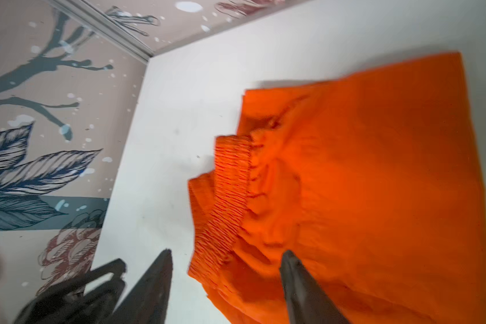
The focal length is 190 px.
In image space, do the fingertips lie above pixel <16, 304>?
yes

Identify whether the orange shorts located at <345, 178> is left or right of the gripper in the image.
right

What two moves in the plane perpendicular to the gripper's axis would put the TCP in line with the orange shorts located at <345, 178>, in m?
right by 0.126 m, then down by 0.029 m

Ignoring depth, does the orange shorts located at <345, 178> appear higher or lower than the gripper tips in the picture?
higher

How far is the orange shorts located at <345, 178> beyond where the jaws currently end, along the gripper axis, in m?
approximately 0.104 m

